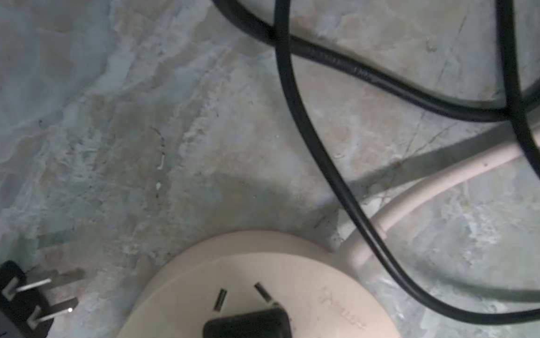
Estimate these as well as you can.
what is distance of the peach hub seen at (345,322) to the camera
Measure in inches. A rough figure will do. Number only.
4
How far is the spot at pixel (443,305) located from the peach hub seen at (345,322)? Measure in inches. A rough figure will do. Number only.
2
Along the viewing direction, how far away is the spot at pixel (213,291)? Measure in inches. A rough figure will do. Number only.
4
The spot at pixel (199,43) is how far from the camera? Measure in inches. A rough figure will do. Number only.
5
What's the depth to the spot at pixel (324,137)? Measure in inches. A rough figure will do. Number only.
5
